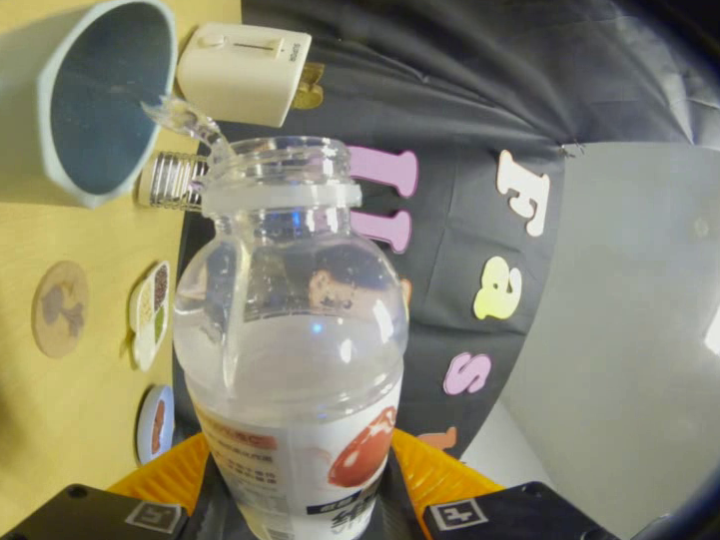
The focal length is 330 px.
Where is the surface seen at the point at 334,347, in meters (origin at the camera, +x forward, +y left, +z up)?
(0.072, 0.006, -0.020)

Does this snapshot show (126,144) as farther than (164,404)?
No

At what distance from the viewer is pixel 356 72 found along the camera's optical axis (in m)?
0.79

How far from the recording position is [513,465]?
139.2cm

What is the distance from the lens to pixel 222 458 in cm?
7.6

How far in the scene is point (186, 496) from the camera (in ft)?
0.21

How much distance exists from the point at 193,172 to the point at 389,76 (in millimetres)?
814

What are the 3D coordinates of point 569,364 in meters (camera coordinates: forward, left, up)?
(1.444, -1.168, -0.542)

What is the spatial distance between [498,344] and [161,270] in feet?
4.11

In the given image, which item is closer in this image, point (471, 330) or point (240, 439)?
point (240, 439)

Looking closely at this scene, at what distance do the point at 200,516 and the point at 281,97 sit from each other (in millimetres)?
441

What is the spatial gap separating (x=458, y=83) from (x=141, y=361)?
1.16 meters

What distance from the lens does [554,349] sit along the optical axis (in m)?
1.56

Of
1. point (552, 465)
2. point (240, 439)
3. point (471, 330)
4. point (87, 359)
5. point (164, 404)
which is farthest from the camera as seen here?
point (552, 465)

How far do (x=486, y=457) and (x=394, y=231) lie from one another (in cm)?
156.5

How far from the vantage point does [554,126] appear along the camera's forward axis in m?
1.01

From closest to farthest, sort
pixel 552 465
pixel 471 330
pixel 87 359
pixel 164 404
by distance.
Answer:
1. pixel 87 359
2. pixel 164 404
3. pixel 471 330
4. pixel 552 465

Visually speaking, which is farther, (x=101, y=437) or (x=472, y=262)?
(x=472, y=262)

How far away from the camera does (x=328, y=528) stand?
83 mm

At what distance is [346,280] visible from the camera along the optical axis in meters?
0.08

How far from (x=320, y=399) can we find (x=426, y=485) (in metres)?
0.06

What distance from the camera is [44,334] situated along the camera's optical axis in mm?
140

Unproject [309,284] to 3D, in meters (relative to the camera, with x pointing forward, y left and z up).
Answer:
(0.074, 0.011, -0.004)
